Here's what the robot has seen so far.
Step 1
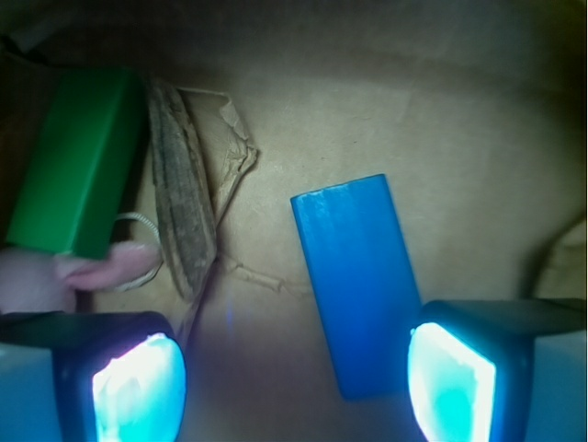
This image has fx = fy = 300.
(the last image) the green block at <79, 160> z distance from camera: 4 inches
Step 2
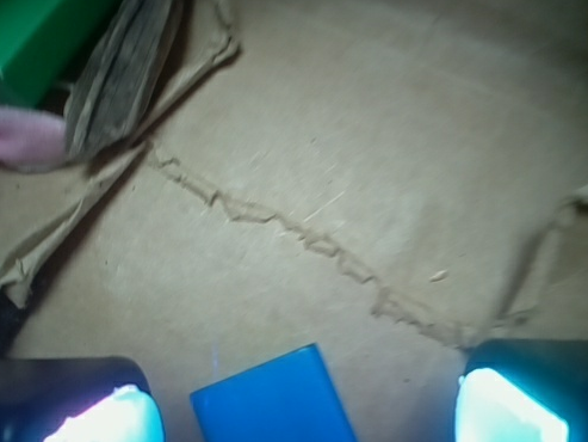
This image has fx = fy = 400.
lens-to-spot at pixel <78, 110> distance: 4 inches
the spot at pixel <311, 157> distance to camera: 4 inches
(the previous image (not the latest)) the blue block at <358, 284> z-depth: 3 inches
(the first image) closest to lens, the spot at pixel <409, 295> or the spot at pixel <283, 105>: the spot at pixel <409, 295>
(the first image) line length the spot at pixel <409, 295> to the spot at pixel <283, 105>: 3 inches
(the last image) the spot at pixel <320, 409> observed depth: 3 inches
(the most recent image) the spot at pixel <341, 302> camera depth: 4 inches
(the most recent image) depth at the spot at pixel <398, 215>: 4 inches
